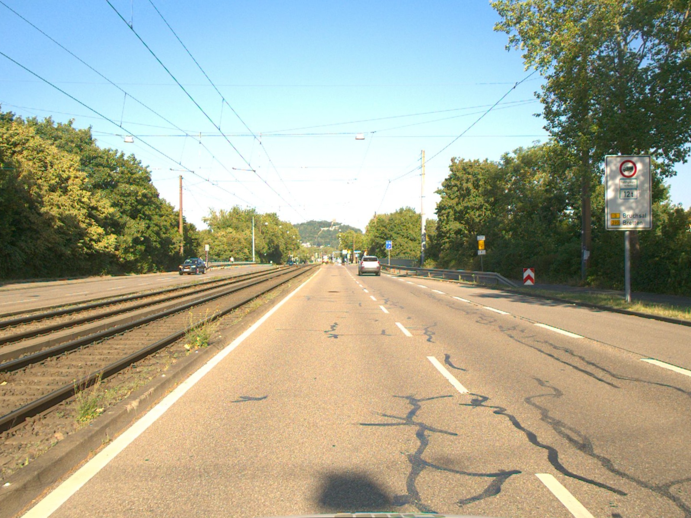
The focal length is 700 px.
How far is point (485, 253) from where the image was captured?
50535 millimetres

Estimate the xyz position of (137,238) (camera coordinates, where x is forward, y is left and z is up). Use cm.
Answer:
(7136, 2124, 202)

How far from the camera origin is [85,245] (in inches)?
2356

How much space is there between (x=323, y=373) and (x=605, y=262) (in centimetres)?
2929

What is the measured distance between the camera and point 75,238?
58213 mm

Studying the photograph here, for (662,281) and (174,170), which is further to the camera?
(174,170)

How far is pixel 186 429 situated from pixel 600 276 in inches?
1257

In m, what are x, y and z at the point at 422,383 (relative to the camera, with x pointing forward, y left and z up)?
(8.66, -0.96, -1.47)

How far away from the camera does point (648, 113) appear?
26.8 meters

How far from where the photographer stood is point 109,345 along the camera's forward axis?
12.9m

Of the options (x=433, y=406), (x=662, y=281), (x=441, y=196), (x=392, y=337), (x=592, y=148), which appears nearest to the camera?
(x=433, y=406)

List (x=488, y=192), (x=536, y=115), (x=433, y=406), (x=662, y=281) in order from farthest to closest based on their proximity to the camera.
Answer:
(x=488, y=192) > (x=536, y=115) > (x=662, y=281) > (x=433, y=406)

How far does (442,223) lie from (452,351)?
55661mm

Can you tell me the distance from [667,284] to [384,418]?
25639mm

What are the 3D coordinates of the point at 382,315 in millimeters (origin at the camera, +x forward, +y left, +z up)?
(18829, -1014, -1453)

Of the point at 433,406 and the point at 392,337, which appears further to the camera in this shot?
the point at 392,337

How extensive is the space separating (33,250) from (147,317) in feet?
120

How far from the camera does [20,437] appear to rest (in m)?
6.14

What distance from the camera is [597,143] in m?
27.1

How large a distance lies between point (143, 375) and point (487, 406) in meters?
4.63

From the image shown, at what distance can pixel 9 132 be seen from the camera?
2216 inches

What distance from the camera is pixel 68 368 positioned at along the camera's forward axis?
33.7 feet

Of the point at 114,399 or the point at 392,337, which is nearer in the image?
the point at 114,399
